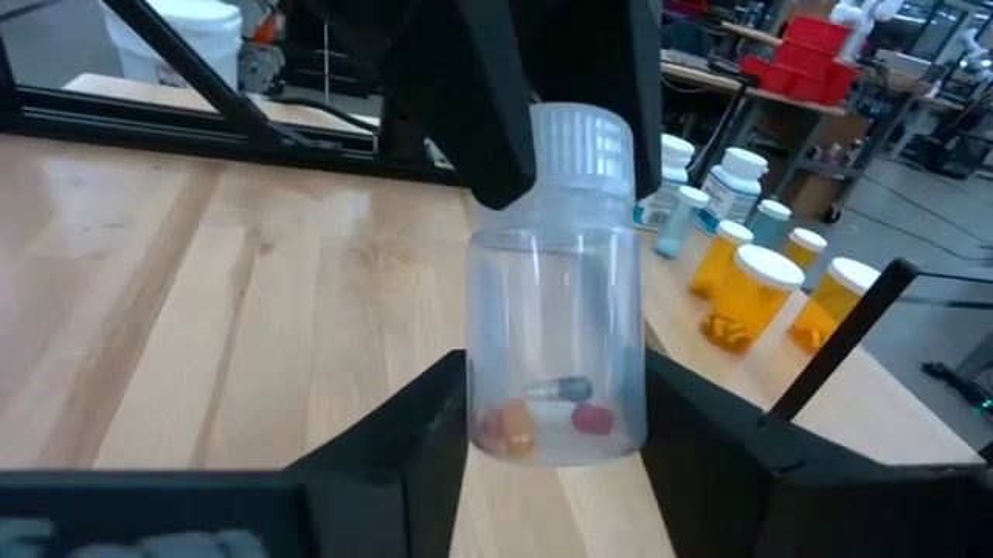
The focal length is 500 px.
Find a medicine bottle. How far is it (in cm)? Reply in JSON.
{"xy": [553, 268], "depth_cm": 8.8}
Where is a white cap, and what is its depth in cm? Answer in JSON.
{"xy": [767, 265], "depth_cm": 33.1}
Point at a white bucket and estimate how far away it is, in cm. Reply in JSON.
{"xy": [214, 22], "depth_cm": 184.9}
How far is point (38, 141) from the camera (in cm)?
44.4
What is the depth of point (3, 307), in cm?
29.3
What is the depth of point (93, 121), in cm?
45.9
